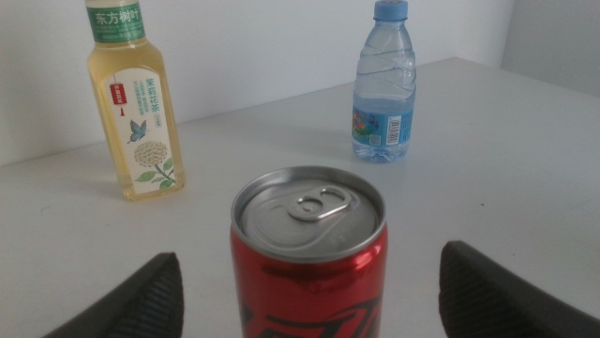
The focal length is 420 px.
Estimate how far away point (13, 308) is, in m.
0.297
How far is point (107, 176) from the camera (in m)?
0.454
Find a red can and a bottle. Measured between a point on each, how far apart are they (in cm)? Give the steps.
Red can: at (309, 229), depth ≈ 16.5 cm
Bottle: at (386, 69), depth ≈ 40.6 cm
Difference across the image ≈ 14.3 cm
Depth difference = 40.6 - 16.5 = 24.1 cm
Distance = √(difference across the image² + depth difference²) = √(14.3² + 24.1²) = 28.0 cm
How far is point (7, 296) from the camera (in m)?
0.307
